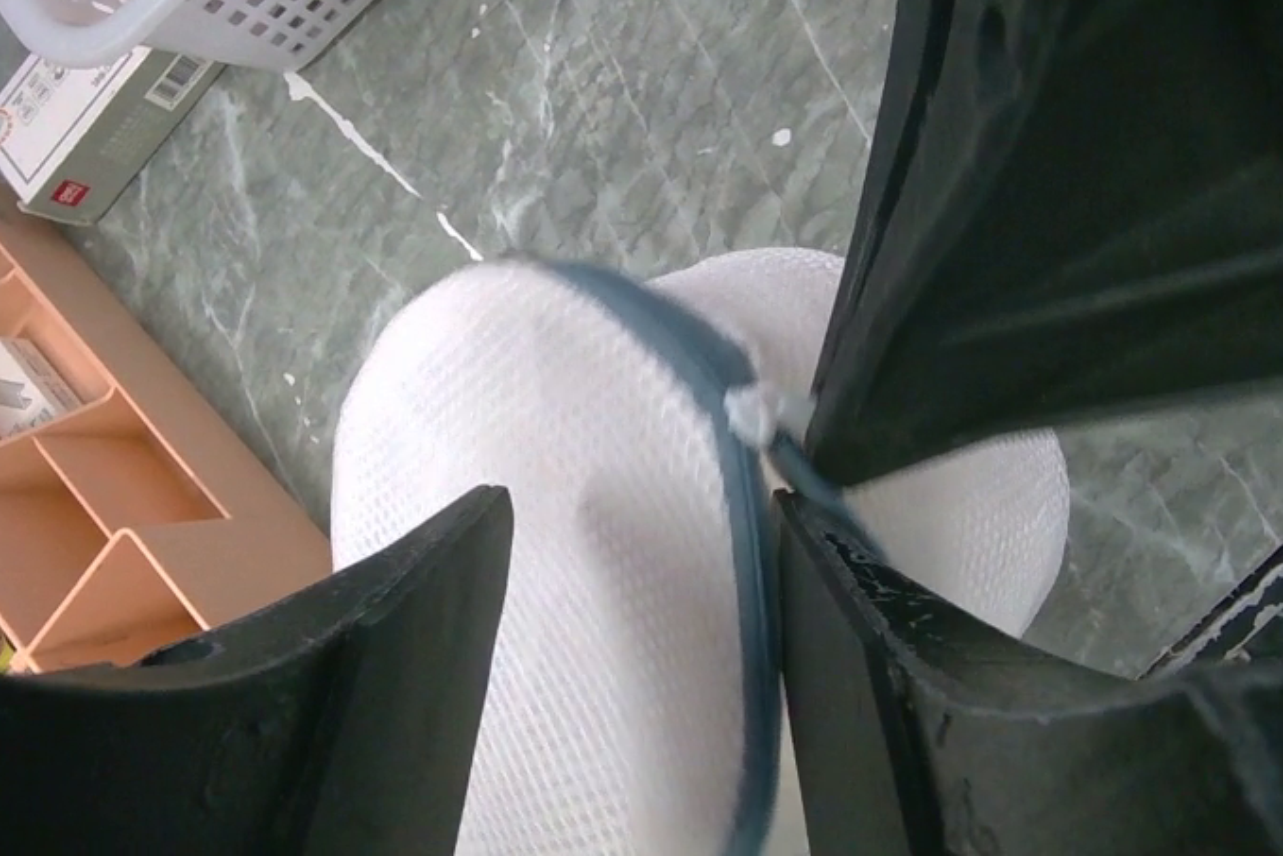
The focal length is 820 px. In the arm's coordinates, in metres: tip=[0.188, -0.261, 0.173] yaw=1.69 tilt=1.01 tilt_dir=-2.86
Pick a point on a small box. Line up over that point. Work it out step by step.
Small box: pixel (82, 110)
Where the gripper would land: (639, 503)
Error right in the image ≈ -0.301 m
Error up in the image ≈ 0.167 m
Image right, in the arm's axes = (cos(yaw), sin(yaw)) = (cos(1.69), sin(1.69)) = (-0.119, 0.993)
Image up, in the arm's axes = (-sin(yaw), cos(yaw)) = (-0.993, -0.119)
Move = error right · image right + error up · image up = -0.301 · (-0.119, 0.993) + 0.167 · (-0.993, -0.119) = (-0.130, -0.319) m
Goal = tip + move = (0.188, -0.261) + (-0.130, -0.319) = (0.058, -0.580) m
Distance to move = √((-0.130)² + (-0.319)²) = 0.344 m
Already lined up (within 0.02 m)? 0.344 ≥ 0.02, so no
